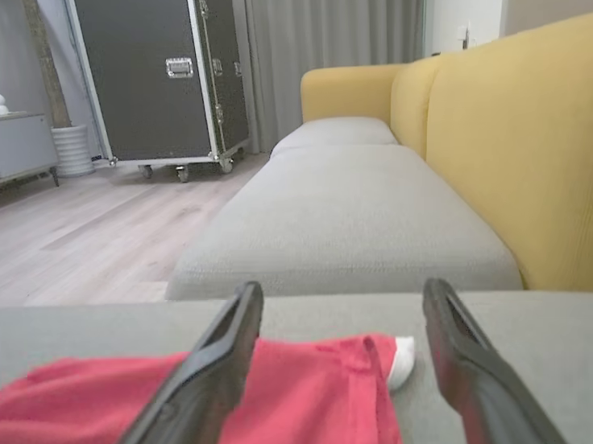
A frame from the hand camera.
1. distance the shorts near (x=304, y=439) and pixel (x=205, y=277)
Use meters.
0.432
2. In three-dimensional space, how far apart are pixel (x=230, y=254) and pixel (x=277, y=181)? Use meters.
0.398
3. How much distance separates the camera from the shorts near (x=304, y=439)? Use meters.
0.200
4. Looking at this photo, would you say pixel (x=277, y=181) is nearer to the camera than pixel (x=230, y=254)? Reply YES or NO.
NO
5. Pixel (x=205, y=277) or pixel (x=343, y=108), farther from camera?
pixel (x=343, y=108)
